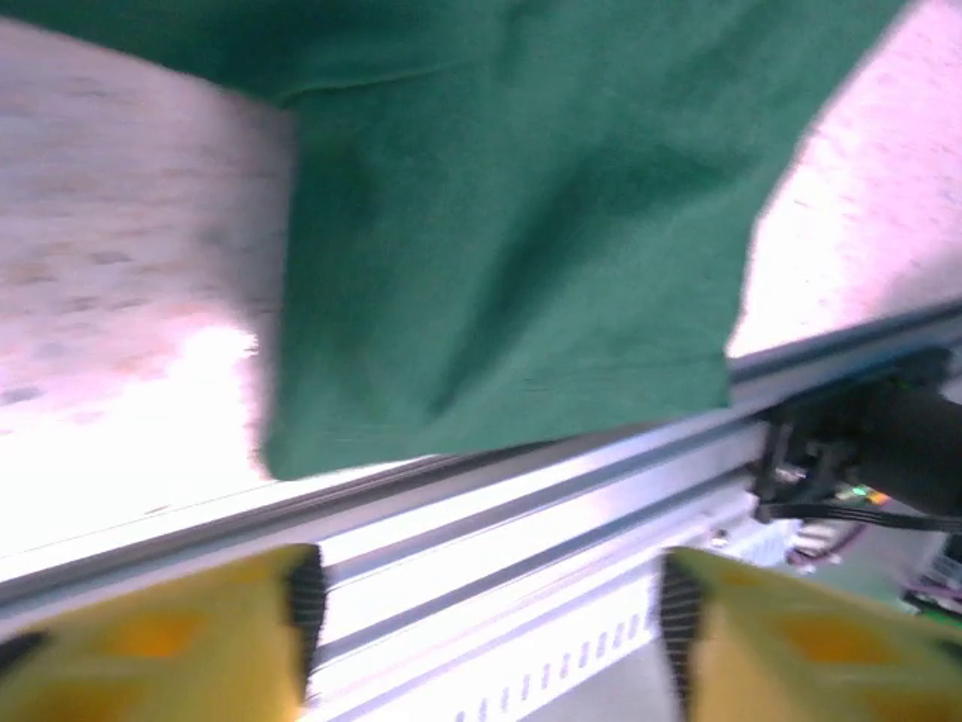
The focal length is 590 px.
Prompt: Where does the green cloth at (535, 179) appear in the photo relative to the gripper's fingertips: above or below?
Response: The green cloth at (535, 179) appears above the gripper's fingertips in the photo.

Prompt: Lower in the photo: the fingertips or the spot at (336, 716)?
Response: The spot at (336, 716) is lower in the photo.

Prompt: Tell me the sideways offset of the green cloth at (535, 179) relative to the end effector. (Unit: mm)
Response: Something like 12 mm to the right.

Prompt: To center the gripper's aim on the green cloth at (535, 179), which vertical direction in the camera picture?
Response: It has to go up to point at the green cloth at (535, 179).

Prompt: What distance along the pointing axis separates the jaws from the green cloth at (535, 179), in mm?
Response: Around 97 mm forward.

